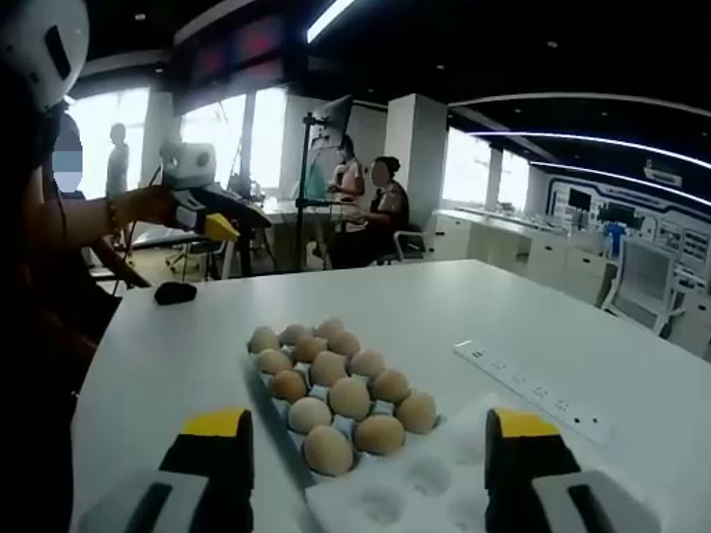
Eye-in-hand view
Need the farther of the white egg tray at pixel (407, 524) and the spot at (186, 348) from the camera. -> The spot at (186, 348).
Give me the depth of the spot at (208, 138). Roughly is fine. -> It's about 359 cm away.
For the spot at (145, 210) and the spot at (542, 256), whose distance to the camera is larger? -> The spot at (542, 256) is deeper.
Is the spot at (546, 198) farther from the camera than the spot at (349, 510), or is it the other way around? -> The spot at (546, 198), by depth.
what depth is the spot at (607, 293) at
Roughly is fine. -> Close to 174 cm.
